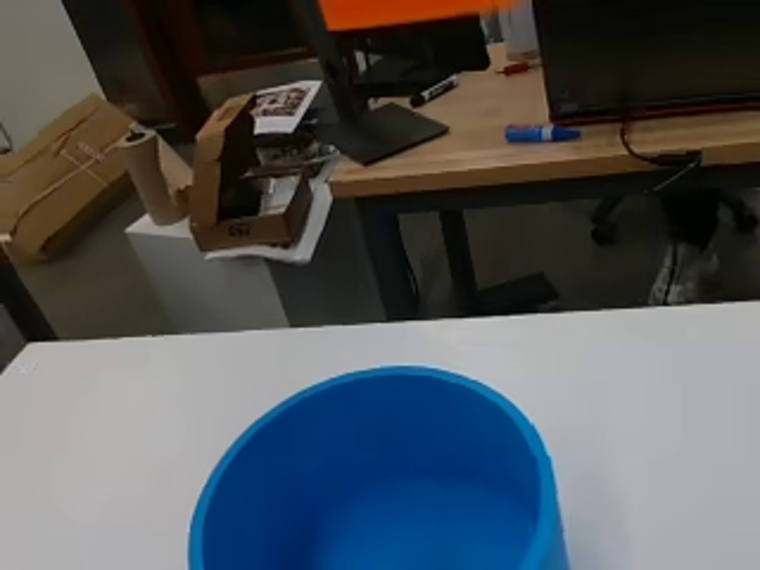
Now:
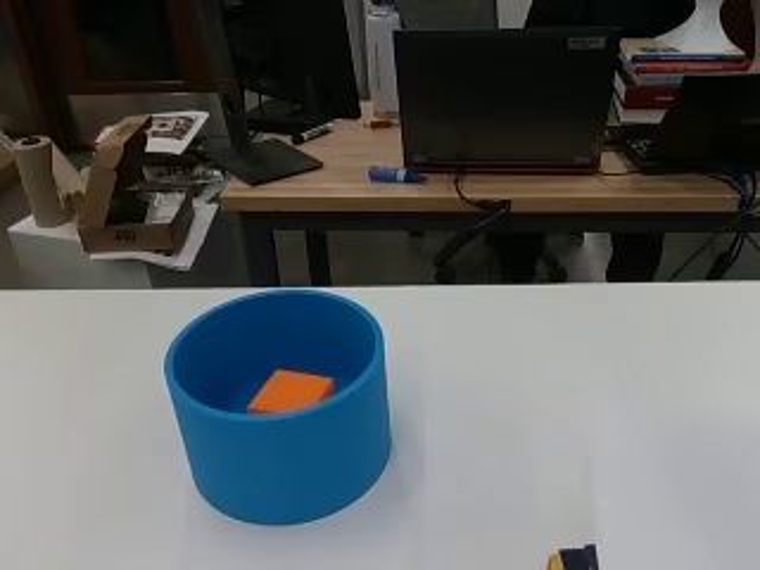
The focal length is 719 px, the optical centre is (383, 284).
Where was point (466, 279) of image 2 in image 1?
[630, 236]
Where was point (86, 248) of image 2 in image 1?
[201, 247]
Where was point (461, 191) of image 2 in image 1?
[630, 145]
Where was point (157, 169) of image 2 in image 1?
[272, 150]
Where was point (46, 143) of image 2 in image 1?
[151, 137]
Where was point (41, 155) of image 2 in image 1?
[146, 150]
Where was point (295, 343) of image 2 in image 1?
[409, 437]
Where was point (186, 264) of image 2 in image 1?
[305, 257]
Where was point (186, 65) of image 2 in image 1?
[304, 29]
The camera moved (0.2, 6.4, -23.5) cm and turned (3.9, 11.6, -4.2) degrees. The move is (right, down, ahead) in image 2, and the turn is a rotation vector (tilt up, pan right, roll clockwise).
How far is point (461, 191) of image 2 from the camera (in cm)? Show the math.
Match in image 1: (630, 145)
Lens distortion: small
Without the rotation = (630, 145) rotated by (-3.9, -11.6, 4.2) degrees = (481, 213)
Parallax in y = 213 - 191 = 22 px
Pixels from centre = 213 - 284 = -71 px
Depth = (focal length * move down - pixels from centre * move ahead) / parallax = (719 * 6.4 - (-71) * (-23.5)) / 22 = (4601.6 - 1668.5) / 22 = 2933.1 / 22 = 133.3 cm
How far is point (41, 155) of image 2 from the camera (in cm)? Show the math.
Match in image 1: (146, 150)
Lens distortion: small
Without the rotation = (146, 150) rotated by (-3.9, -11.6, 4.2) degrees = (-15, 166)
Parallax in x = -15 - 41 = -56 px
Pixels from centre = -15 - 383 = -398 px
Depth = (focal length * move right - pixels from centre * move ahead) / parallax = (719 * 0.2 - (-398) * (-23.5)) / (-56) = (143.8 - 9353) / (-56) = -9209.2 / (-56) = 164.5 cm
